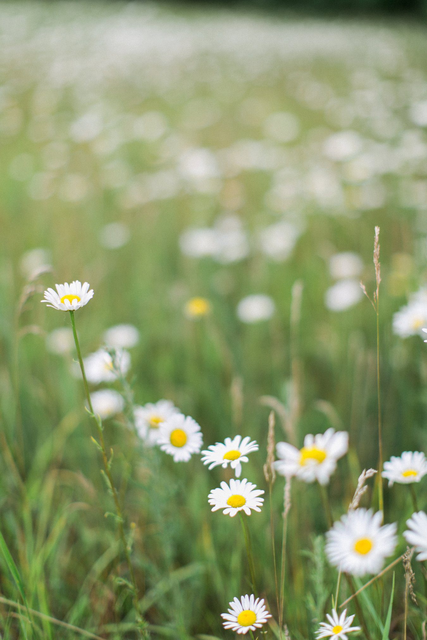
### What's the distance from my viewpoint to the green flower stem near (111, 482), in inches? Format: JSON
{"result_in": 21.0}

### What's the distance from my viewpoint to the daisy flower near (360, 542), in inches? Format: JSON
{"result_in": 17.5}

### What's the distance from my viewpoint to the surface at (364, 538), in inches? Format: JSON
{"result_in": 17.5}

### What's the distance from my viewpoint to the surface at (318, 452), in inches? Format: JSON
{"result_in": 21.4}

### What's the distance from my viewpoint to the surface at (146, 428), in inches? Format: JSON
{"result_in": 26.4}

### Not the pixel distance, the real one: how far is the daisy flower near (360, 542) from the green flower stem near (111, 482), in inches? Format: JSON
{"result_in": 7.8}

